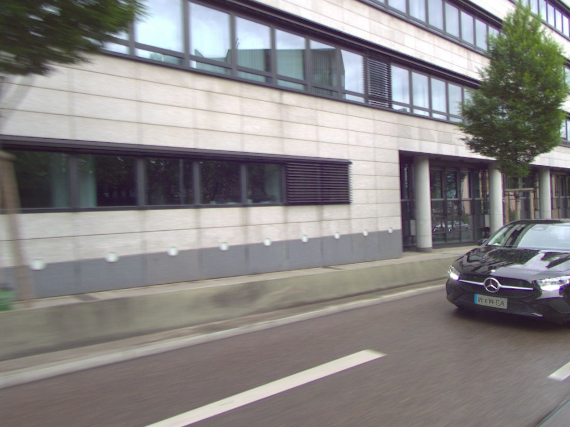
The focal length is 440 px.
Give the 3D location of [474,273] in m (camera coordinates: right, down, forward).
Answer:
(2.69, 0.82, 6.40)

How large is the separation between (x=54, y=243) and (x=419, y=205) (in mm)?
15092

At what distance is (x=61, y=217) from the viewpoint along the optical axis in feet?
30.0

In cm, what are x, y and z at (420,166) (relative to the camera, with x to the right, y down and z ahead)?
(592, -198, 1961)

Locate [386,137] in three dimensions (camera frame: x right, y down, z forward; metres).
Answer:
(3.80, -2.77, 16.72)

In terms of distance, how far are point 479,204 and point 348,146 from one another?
43.8ft

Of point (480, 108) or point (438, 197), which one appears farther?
point (438, 197)

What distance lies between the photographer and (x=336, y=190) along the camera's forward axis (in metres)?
15.7

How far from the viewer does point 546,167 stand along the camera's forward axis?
29.5 meters

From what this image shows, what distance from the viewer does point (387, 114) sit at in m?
16.8

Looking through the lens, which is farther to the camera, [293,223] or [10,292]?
[293,223]

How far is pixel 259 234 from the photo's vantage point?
1261 cm

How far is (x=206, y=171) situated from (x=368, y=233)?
33.7ft

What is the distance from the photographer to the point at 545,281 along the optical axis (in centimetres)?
590

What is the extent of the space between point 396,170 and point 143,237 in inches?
411

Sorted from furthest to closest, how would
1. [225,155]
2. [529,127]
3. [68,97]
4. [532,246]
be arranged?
[529,127] > [225,155] > [68,97] > [532,246]

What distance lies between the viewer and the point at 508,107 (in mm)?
14336

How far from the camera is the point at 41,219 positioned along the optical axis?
8.89 meters

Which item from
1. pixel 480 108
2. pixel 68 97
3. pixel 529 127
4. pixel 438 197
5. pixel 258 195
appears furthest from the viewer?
pixel 438 197

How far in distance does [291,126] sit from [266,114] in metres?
0.97

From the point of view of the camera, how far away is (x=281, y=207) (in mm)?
13178

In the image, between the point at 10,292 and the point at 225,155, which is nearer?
the point at 10,292

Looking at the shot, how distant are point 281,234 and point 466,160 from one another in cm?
1425
